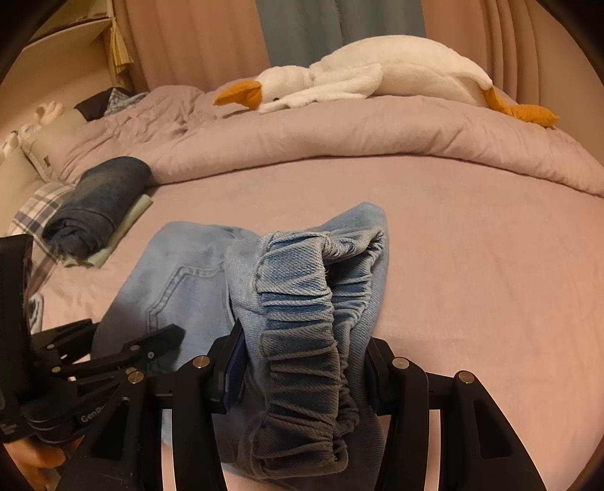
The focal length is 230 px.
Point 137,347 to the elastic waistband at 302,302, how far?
About 11.5 cm
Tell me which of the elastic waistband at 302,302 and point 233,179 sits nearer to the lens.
The elastic waistband at 302,302
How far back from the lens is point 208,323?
About 15.8 cm
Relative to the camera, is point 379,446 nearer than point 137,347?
Yes
